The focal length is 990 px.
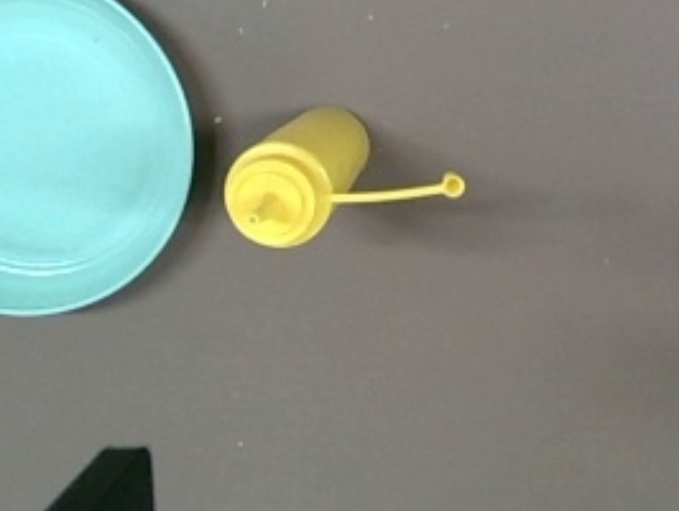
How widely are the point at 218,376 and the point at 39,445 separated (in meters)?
0.118

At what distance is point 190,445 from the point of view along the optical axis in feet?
2.110

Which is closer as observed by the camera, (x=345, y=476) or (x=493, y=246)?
(x=493, y=246)

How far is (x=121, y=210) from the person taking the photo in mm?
599

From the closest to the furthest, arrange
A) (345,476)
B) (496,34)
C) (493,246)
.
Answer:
(496,34) < (493,246) < (345,476)

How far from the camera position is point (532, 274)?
1.905 ft

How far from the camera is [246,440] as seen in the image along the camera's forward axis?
63.7 cm

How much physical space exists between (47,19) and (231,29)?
10.1 cm

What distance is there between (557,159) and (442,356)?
0.137 metres

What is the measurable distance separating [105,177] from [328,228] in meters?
0.129

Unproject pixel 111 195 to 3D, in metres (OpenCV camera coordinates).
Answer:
(-0.129, -0.036, 0.598)

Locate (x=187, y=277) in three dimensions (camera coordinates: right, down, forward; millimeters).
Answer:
(-87, 11, 613)

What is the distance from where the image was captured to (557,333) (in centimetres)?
58.8

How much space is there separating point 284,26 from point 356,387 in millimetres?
218

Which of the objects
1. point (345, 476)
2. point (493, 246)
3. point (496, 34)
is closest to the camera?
point (496, 34)

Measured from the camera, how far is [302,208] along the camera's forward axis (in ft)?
1.433

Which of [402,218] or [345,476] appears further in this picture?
[345,476]

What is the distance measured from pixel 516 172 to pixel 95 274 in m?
0.248

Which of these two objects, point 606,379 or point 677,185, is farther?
point 606,379

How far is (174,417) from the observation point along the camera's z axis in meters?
0.639

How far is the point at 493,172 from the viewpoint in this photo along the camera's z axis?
56.7 centimetres

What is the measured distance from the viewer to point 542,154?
0.559m

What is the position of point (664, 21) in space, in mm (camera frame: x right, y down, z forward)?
(182, -130, 527)
